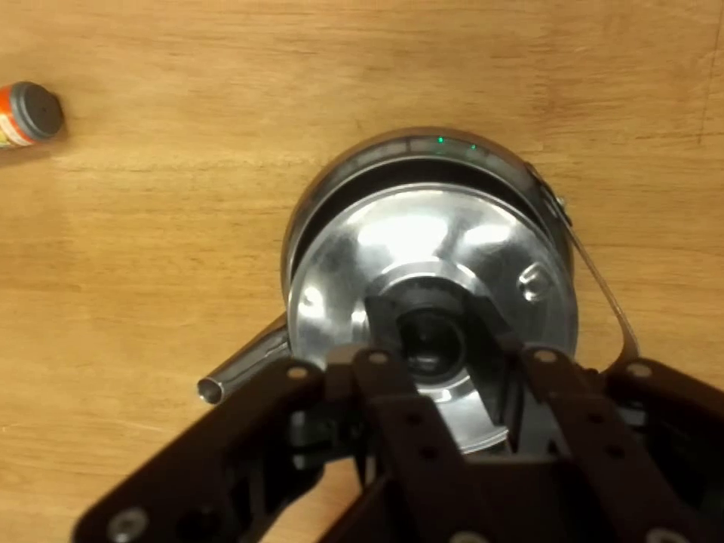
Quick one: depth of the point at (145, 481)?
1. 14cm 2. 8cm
2. 8cm
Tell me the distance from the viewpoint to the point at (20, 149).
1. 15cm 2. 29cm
2. 29cm
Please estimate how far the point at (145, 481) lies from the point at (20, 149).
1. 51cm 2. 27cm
2. 27cm
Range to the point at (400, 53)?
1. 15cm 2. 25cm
2. 25cm
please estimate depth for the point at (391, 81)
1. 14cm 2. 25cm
2. 25cm
